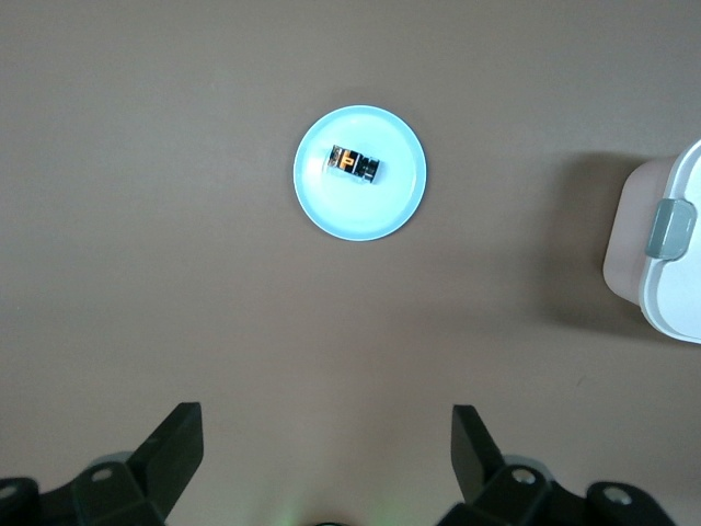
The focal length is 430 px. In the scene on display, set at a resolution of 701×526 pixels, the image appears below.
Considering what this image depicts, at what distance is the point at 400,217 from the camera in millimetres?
603

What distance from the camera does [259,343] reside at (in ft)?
2.143

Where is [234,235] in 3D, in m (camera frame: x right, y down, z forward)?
(-0.176, -0.048, 0.628)

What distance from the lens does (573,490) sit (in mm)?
675

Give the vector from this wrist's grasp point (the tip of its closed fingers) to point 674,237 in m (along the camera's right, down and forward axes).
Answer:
(0.356, -0.095, 0.290)

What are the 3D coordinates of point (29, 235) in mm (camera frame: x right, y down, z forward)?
(-493, -50, 638)

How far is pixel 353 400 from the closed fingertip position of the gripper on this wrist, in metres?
0.519

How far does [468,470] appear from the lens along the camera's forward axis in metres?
0.127

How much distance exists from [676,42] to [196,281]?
0.747m

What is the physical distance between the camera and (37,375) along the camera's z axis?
0.674 metres

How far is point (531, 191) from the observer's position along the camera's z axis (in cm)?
60.3

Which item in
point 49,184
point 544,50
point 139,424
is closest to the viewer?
point 544,50

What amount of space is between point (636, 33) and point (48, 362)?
3.243ft

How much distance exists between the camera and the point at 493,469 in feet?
0.370

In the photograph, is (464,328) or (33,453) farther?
(33,453)

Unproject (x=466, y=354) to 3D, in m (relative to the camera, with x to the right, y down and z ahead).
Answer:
(0.170, 0.132, 0.645)

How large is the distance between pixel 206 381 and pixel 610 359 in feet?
2.046

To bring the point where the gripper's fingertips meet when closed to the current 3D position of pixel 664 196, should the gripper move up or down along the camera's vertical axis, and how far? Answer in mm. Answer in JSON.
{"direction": "up", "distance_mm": 140}

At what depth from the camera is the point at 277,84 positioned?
0.591 meters

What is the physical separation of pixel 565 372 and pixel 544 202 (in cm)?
26.1

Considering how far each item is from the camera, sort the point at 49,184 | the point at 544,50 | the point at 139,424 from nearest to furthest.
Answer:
the point at 544,50 → the point at 49,184 → the point at 139,424

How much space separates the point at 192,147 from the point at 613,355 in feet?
2.290

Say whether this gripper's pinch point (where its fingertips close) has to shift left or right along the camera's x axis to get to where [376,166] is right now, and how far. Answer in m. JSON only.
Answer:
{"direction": "right", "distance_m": 0.041}

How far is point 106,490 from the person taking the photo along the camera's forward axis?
99 mm

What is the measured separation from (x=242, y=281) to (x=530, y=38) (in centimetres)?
52.9

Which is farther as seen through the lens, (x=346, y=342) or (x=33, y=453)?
(x=33, y=453)
